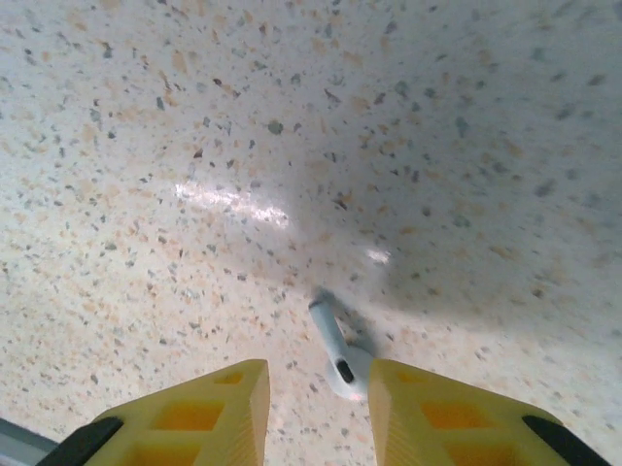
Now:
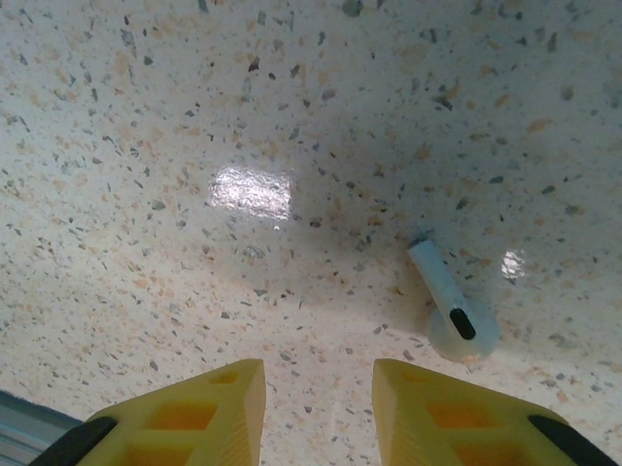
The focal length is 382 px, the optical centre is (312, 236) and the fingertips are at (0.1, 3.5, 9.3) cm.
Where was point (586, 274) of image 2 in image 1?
[443, 338]
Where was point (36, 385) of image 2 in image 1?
out of view
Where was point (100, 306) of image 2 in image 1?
[48, 322]
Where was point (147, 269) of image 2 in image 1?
[96, 296]
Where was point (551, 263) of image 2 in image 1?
[418, 327]
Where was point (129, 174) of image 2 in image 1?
[87, 218]
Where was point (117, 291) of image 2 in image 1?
[66, 312]
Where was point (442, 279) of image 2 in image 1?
[333, 334]
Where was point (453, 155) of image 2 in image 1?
[347, 242]
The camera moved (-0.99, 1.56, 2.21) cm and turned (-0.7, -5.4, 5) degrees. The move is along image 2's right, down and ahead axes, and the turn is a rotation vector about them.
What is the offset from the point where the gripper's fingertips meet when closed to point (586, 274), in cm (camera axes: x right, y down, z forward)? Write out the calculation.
Match in image 1: (443, 338)
Lens distortion: small
Corrected for the turn = (443, 338) rotated by (0.7, 5.4, -5) degrees = (493, 323)
Parallax in x = 493 - 586 = -93 px
Pixels from centre = 493 - 312 = 181 px
Depth = (focal length × move right - pixels from centre × move ahead) / parallax = (382 × (-0.99) - 181 × 2.21) / (-93) = (-378.18 - 400.01) / (-93) = -778.19 / (-93) = 8.4 cm
Right of the camera = (x - centre x) × depth / focal length = (586 - 312) × 8.4 / 382 = 6.0 cm
Down from the camera = (y - centre y) × depth / focal length = (274 - 236) × 8.4 / 382 = 0.8 cm
From the fingertips = (right, down, depth) - fingertips = (6.0, 0.8, 8.4) - (0.1, 3.5, 9.3) = (5.9, -2.7, -0.9) cm
Is that point where the fingertips would close? no
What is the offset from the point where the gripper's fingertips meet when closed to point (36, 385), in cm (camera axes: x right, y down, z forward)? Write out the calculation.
Match in image 1: out of view, so can't triangulate
Depth ≈ 18.3 cm
Right of the camera ≈ -13.4 cm
Down from the camera ≈ 7.3 cm
From the fingertips = (right, down, depth) - fingertips = (-13.4, 7.3, 18.3) - (0.1, 3.5, 9.3) = (-13.5, 3.8, 9.0) cm
Is that point where the fingertips would close? no
